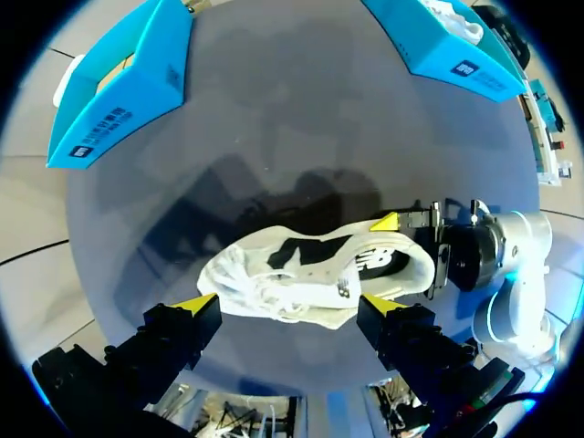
What's the distance between the shoe at pixel (x=311, y=275) and pixel (x=346, y=179)? Reply in plain English.
Measured in 3D, the distance from the shoe at pixel (x=311, y=275) to pixel (x=346, y=179) is 14.8 cm.
Distance between pixel (x=174, y=250) and pixel (x=453, y=250) please
Reply in plain English.
From pixel (x=174, y=250) to pixel (x=453, y=250) it is 41.2 cm.
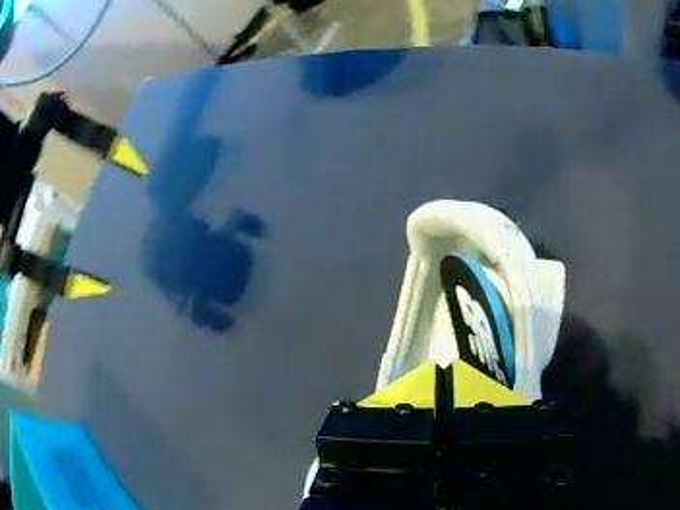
What's the distance between the shoe at pixel (x=487, y=301) and pixel (x=620, y=251)? Reply in plain English.
Measured in 3D, the distance from the shoe at pixel (x=487, y=301) to pixel (x=620, y=251) is 15.1 cm.
Distance between pixel (x=264, y=448) and pixel (x=401, y=214) please
Reply in plain English.
From pixel (x=264, y=448) to pixel (x=401, y=214) it is 25.0 cm.
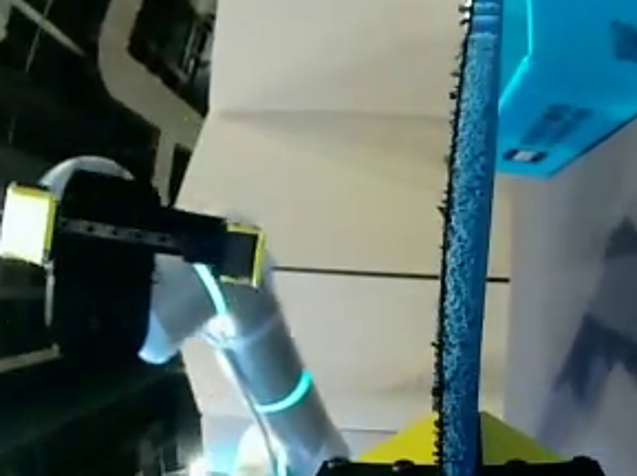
What's the distance between pixel (x=128, y=402) and the insole at pixel (x=466, y=210)? Reply in plain English.
Measured in 3D, the distance from pixel (x=128, y=402) to the insole at pixel (x=466, y=210) is 663.3 cm.
Distance between pixel (x=408, y=80) and pixel (x=355, y=111) please
Reply in plain English.
From pixel (x=408, y=80) to pixel (x=355, y=111) it is 26.0 cm.
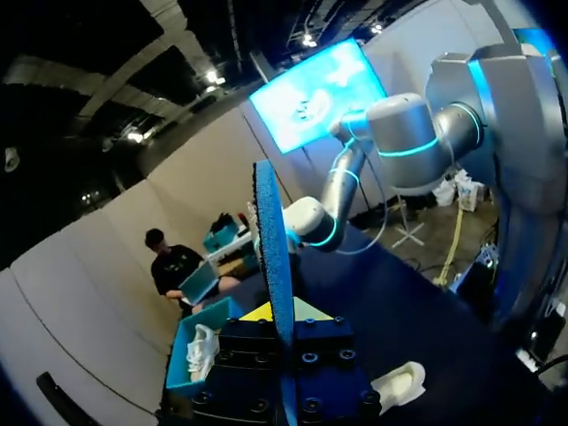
What's the distance between the insole at pixel (x=276, y=274) and pixel (x=120, y=181)? Reply in plain English.
Measured in 3D, the distance from the insole at pixel (x=276, y=274) to pixel (x=120, y=181) is 654.2 cm.
Distance between pixel (x=162, y=358) and pixel (x=323, y=228) please
Reply in plain English.
From pixel (x=162, y=358) to pixel (x=323, y=228) it is 240.9 cm.
